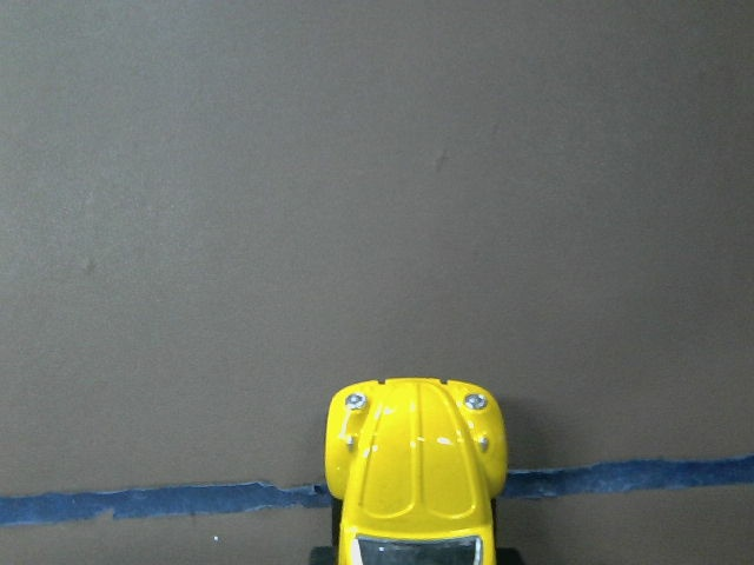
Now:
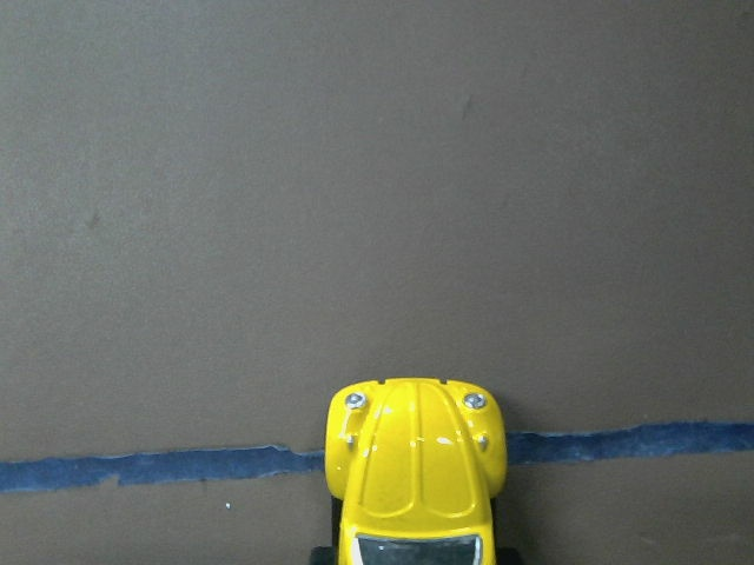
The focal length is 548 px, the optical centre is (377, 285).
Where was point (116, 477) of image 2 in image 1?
[111, 511]
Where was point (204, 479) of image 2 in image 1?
[194, 513]
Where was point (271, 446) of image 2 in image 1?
[256, 483]
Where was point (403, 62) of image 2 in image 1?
[381, 117]
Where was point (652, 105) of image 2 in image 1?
[616, 158]
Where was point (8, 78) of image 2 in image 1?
[9, 131]
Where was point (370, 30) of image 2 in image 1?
[350, 86]
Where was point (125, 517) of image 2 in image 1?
[120, 549]
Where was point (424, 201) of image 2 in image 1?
[401, 250]
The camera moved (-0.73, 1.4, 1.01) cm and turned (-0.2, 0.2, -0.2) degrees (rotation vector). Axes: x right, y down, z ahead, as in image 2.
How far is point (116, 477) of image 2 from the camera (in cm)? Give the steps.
Same point in image 1: (111, 511)
Lens distortion: small
With the camera's turn undone = (111, 511) rotated by (0.2, -0.2, 0.2) degrees = (108, 508)
Shift in y = 508 - 477 = 31 px
Pixels from centre = 508 - 285 = 223 px
Depth = (focal length · move down - pixels from centre · move ahead) / shift = (548 · 1.4 - 223 · 1.01) / 31 = (767.2 - 225.23) / 31 = 541.97 / 31 = 17.5 cm
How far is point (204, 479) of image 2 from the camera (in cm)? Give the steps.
Same point in image 1: (194, 513)
Lens distortion: small
With the camera's turn undone = (194, 513) rotated by (0.2, -0.2, 0.2) degrees = (191, 510)
Shift in y = 510 - 479 = 31 px
Pixels from centre = 510 - 285 = 225 px
Depth = (focal length · move down - pixels from centre · move ahead) / shift = (548 · 1.4 - 225 · 1.01) / 31 = (767.2 - 227.25) / 31 = 539.95 / 31 = 17.4 cm
